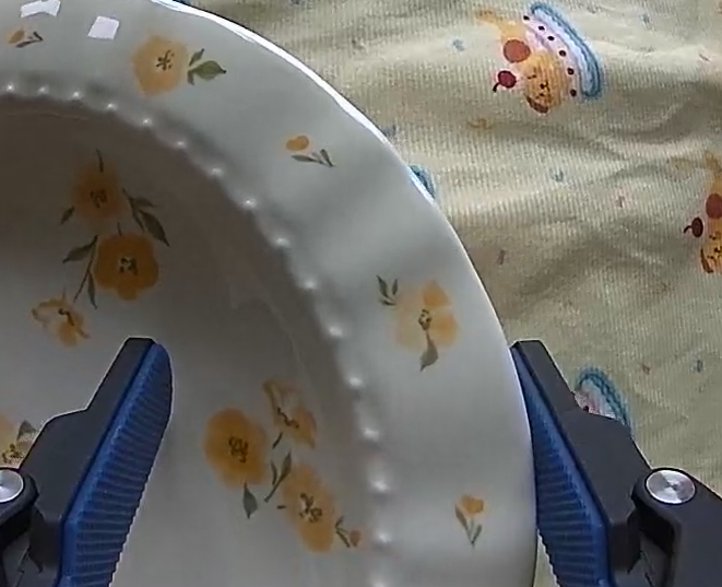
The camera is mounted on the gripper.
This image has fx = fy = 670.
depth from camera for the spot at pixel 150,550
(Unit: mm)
Roughly 124 millimeters from the viewpoint.
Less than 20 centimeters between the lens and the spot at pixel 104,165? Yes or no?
yes
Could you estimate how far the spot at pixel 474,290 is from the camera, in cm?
Estimated at 10.3 centimeters.
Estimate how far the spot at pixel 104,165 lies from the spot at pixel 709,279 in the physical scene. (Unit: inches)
Around 6.8 inches, point to point.
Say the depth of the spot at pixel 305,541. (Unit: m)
That's 0.112 meters.
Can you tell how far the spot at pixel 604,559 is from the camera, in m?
Roughly 0.076 meters.
